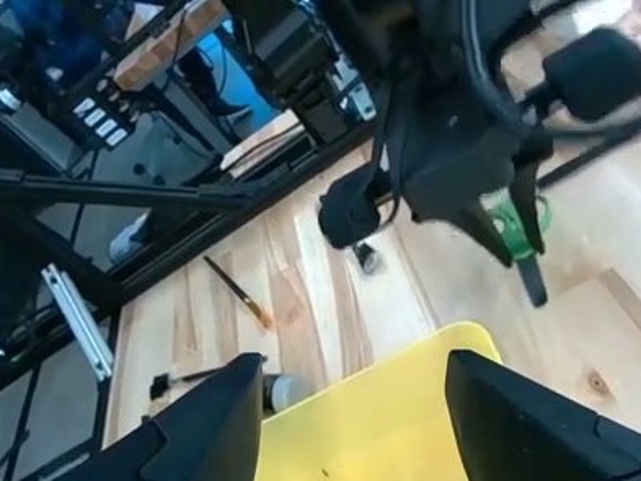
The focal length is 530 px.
the scissors at (517,237) left-right offset: 118 mm right
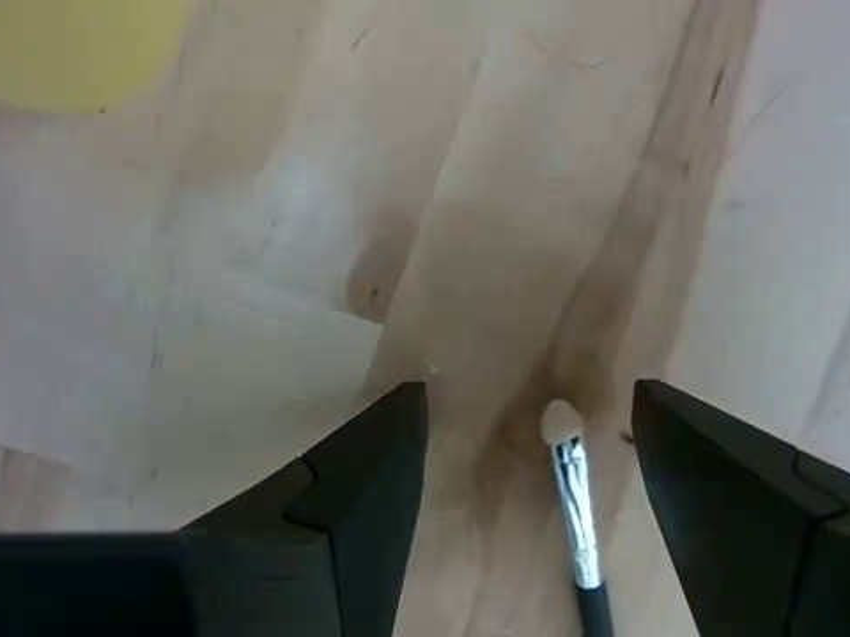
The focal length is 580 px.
the thin paintbrush at (574,515) left-right offset: 7 mm right
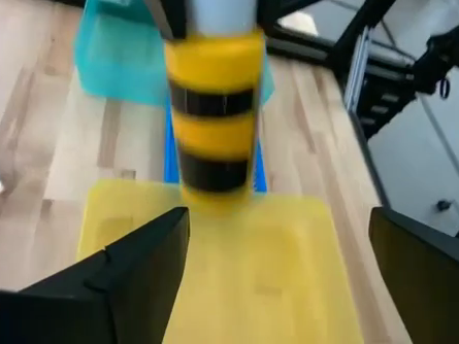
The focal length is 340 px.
the black-banded bottle at (218,107) left-right offset: 21 mm left
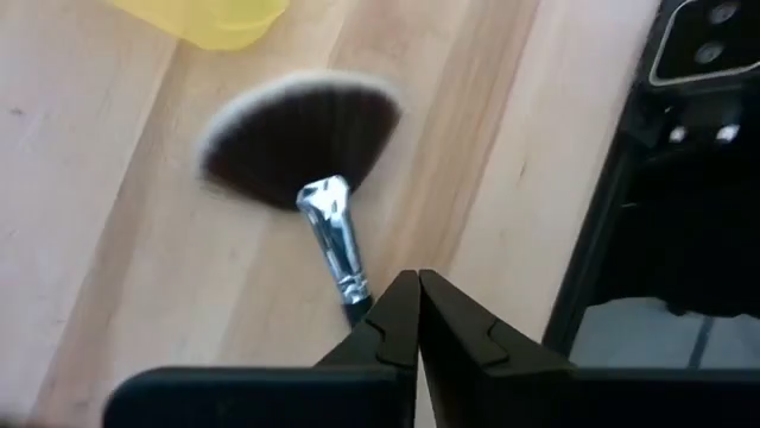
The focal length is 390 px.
the black fan brush at (303,140) left-right offset: 39 mm left
